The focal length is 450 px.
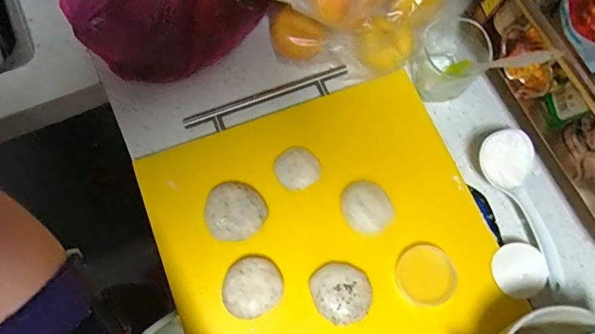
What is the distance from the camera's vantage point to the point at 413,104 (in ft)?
1.651

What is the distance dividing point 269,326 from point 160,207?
162 mm

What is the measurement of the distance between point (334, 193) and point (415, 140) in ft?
0.362

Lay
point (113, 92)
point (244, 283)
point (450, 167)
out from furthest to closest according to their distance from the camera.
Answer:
point (113, 92)
point (450, 167)
point (244, 283)

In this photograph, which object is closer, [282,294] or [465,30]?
[282,294]

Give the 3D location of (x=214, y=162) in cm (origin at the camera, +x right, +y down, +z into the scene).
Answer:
(-8.8, -0.4, 47.3)

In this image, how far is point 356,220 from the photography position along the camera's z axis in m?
0.450

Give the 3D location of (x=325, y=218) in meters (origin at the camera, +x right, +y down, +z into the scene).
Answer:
(0.029, 0.053, 0.460)

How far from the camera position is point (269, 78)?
1.758 ft

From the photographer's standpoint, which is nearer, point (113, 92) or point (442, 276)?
point (442, 276)

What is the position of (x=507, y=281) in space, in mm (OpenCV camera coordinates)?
(211, 115, 448)

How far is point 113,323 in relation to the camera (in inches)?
11.47

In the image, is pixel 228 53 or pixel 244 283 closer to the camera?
pixel 244 283

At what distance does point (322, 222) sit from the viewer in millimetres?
459

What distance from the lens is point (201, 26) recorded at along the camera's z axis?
0.510 meters

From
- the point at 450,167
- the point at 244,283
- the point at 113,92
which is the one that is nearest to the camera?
the point at 244,283

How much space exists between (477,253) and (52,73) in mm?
516

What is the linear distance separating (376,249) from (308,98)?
0.187 metres

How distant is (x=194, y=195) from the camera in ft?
1.514

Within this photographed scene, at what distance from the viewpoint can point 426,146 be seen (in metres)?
0.491

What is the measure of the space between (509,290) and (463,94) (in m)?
0.227

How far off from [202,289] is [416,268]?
21.4 centimetres

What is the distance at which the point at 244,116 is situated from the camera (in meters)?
0.505
